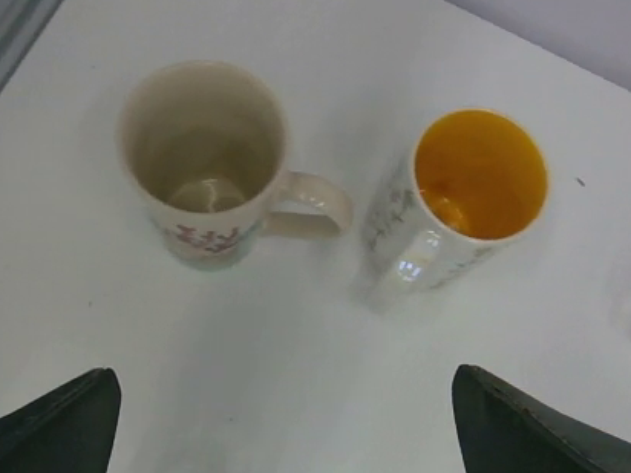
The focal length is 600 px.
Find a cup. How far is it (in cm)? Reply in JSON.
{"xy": [202, 135], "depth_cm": 38.7}
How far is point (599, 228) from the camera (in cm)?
48.4
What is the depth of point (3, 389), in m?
0.41
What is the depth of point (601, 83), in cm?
51.5
